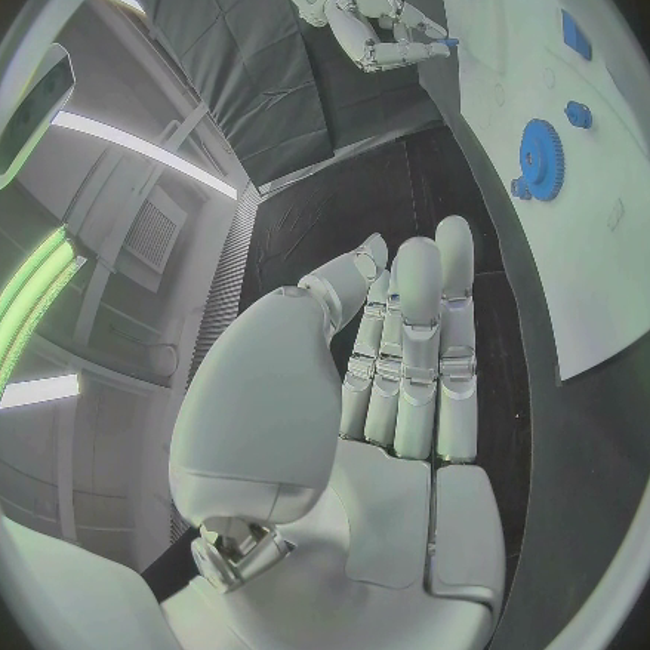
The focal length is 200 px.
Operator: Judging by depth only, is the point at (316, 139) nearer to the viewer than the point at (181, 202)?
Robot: yes
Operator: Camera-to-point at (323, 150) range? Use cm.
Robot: about 110.3 cm
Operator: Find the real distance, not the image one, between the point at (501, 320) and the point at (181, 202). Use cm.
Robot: about 274.2 cm
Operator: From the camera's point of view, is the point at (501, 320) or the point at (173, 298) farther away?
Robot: the point at (173, 298)
